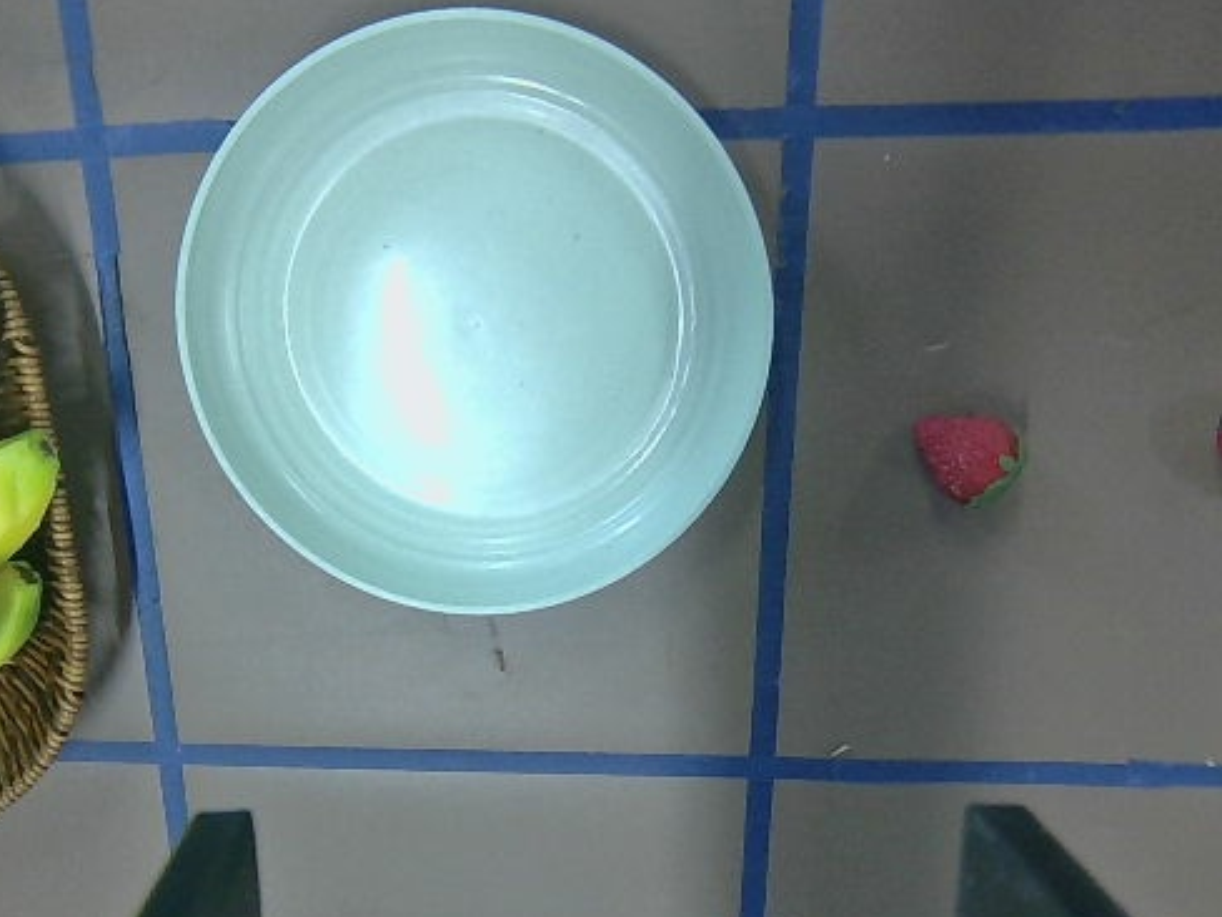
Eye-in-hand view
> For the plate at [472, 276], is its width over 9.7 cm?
Yes.
